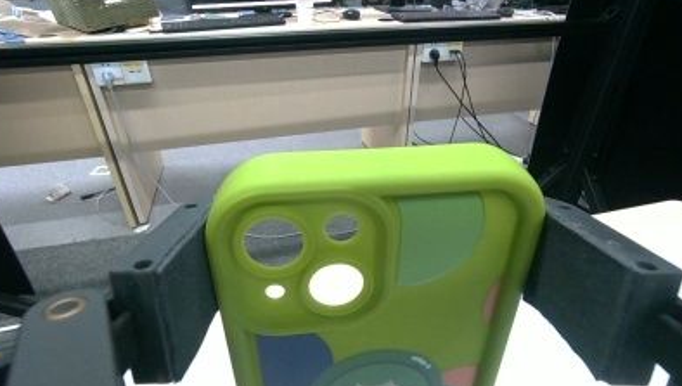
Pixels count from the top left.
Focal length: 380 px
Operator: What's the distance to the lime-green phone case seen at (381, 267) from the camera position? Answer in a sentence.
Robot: The depth of the lime-green phone case seen at (381, 267) is 0.09m.
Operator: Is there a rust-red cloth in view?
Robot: no
